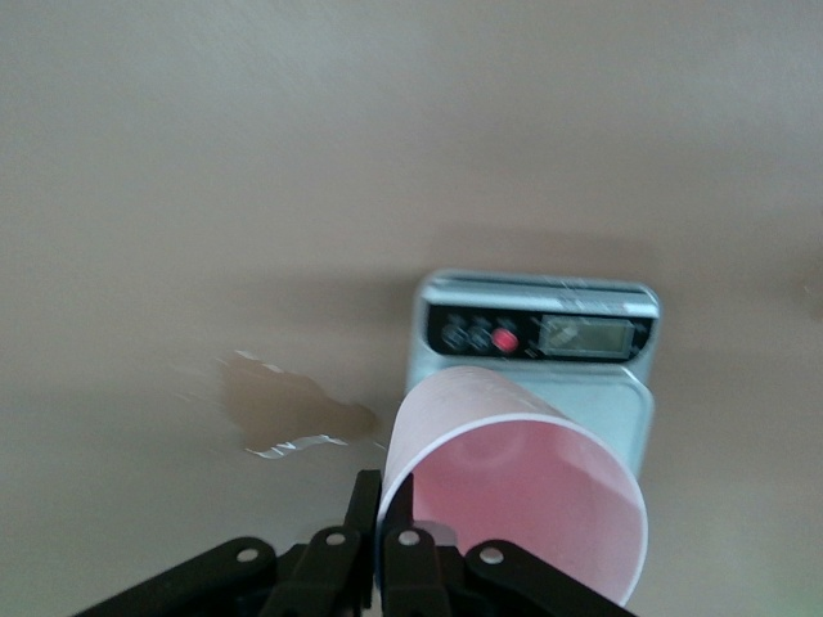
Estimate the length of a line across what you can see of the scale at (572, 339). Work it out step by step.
Actual size: about 15.1 cm
Edges: (410, 357), (646, 379)
Size in the image = sqrt((646 - 410)^2 + (379 - 357)^2) = 237 px
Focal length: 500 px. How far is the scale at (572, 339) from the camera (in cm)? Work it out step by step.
Depth = focal length * actual size / size in the image = 500 * 15.1 / 237 = 31.9 cm
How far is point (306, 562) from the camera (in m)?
0.108
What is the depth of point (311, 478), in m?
0.334
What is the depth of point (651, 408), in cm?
32.2
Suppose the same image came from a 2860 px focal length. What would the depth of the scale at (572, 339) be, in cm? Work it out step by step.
Depth = focal length * actual size / size in the image = 2860 * 15.1 / 237 = 182.2 cm
